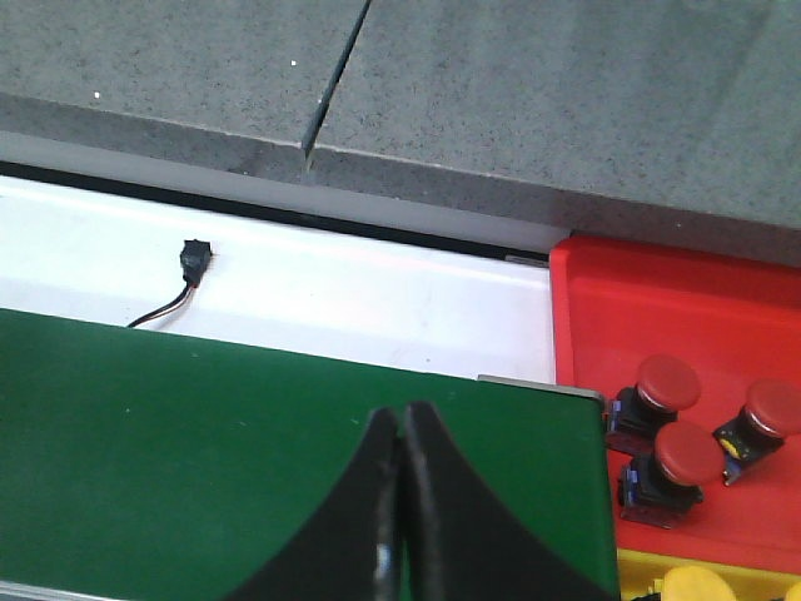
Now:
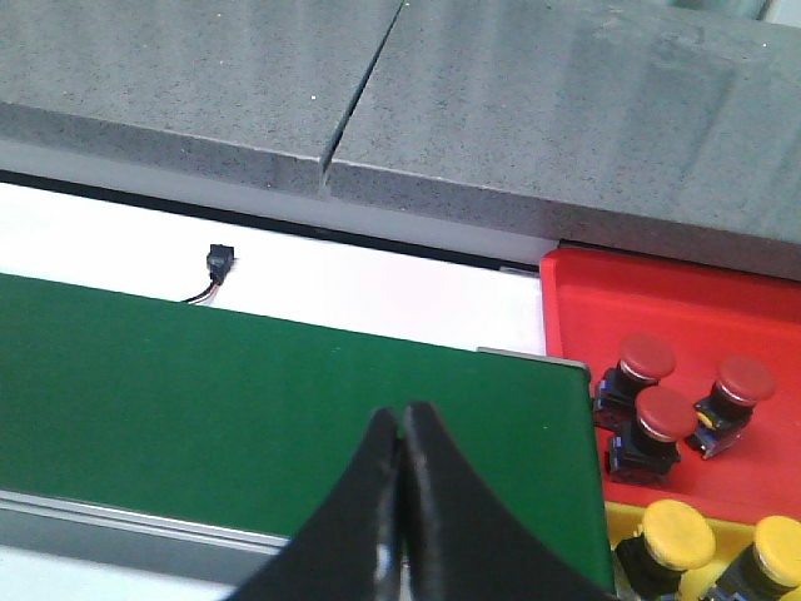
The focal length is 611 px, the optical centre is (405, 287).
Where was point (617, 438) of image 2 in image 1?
[632, 472]
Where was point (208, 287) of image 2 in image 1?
[182, 292]
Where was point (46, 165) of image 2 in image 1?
[0, 149]
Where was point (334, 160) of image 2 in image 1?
[317, 145]
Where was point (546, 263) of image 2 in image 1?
[556, 256]
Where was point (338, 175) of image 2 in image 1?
[323, 162]
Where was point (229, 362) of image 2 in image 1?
[199, 405]
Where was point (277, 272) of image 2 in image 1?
[259, 268]
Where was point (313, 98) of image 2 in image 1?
[293, 63]
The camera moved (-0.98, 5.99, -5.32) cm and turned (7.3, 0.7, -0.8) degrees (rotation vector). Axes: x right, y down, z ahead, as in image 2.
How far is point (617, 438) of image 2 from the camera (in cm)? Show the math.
Same point in image 1: (632, 472)
Lens distortion: small
With the camera's turn undone = (632, 472) rotated by (-7.3, -0.7, 0.8) degrees = (631, 563)
Disparity in y = 563 - 438 = 125 px
Pixels from centre = 563 - 287 = 276 px
Depth = (focal length × move down - pixels from centre × move ahead) / disparity = (611 × 5.99 - 276 × (-5.32)) / 125 = (3659.89 - (-1468.32)) / 125 = 5128.21 / 125 = 41.0 cm
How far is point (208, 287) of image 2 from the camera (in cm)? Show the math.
Same point in image 1: (182, 292)
Lens distortion: small
With the camera's turn undone = (182, 292) rotated by (-7.3, -0.7, 0.8) degrees = (171, 367)
Disparity in y = 367 - 287 = 80 px
Pixels from centre = 367 - 287 = 80 px
Depth = (focal length × move down - pixels from centre × move ahead) / disparity = (611 × 5.99 - 80 × (-5.32)) / 80 = (3659.89 - (-425.6)) / 80 = 4085.49 / 80 = 51.1 cm
